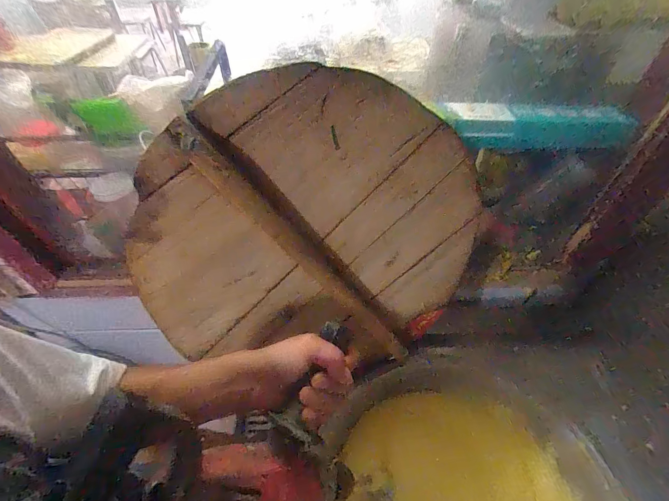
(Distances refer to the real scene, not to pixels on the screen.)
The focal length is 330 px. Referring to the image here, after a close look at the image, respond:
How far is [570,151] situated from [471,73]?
219 millimetres

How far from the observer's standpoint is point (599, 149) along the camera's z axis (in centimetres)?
53.2

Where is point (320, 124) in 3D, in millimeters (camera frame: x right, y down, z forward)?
(-17, -155, 411)

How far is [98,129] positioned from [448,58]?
63.4cm

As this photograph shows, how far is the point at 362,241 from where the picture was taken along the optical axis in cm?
51.4

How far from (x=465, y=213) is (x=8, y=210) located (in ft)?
2.539

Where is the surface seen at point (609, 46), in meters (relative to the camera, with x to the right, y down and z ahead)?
(0.461, -0.343, 0.561)

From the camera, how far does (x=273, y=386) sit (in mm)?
327

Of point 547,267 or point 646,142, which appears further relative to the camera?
point 547,267

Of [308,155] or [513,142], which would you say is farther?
[513,142]

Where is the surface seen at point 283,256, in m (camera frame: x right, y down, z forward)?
(-0.077, 0.010, 0.509)

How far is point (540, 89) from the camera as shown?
623 mm

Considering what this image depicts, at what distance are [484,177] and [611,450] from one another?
1.737 feet

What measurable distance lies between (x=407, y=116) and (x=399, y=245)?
0.197 m

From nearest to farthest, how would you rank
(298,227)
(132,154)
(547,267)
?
(298,227) < (132,154) < (547,267)

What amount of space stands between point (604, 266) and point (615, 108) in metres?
0.295

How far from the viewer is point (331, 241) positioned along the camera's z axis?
19.97 inches

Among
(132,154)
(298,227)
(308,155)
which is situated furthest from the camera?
(132,154)

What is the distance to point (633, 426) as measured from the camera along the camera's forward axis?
0.581 m

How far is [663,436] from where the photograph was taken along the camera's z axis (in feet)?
1.829

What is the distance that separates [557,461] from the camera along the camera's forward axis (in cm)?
61.1

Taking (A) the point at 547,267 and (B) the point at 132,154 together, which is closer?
(B) the point at 132,154

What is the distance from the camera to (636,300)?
0.606 meters
